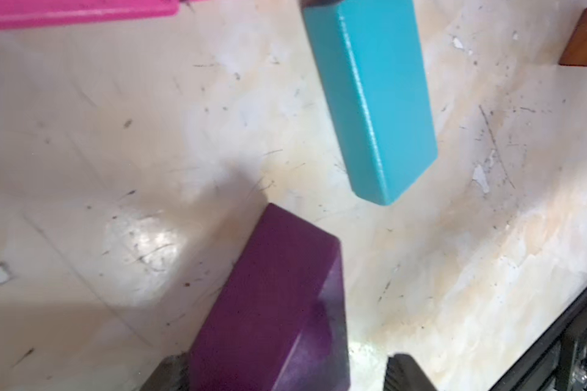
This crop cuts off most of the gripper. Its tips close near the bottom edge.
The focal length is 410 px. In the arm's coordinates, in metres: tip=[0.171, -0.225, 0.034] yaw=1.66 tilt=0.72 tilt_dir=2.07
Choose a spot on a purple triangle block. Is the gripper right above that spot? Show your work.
Purple triangle block: pixel (262, 344)
Where the gripper would land: (281, 381)
Error right in the image ≈ -0.002 m
Error up in the image ≈ 0.008 m
Image right, in the arm's axes = (cos(yaw), sin(yaw)) = (cos(1.66), sin(1.66)) = (-0.089, 0.996)
Image up, in the arm's axes = (-sin(yaw), cos(yaw)) = (-0.996, -0.089)
Move = error right · image right + error up · image up = -0.002 · (-0.089, 0.996) + 0.008 · (-0.996, -0.089) = (-0.008, -0.003) m
Target = tip + move = (0.171, -0.225) + (-0.008, -0.003) = (0.163, -0.228) m
Length of the move = √((-0.008)² + (-0.003)²) = 0.009 m
Lined up (within 0.02 m)? 0.009 < 0.02, so yes
